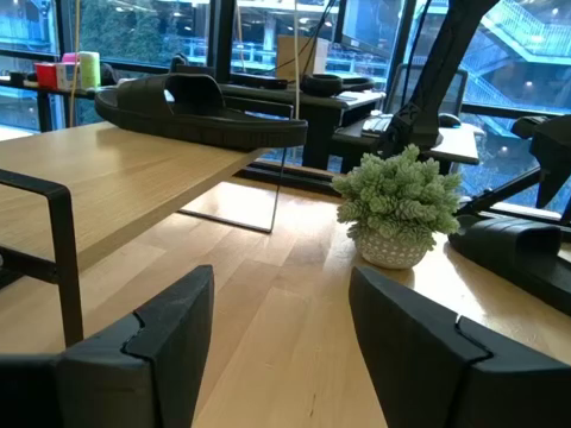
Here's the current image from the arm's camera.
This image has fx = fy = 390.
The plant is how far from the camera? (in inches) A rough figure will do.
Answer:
17 in
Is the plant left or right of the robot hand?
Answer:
right
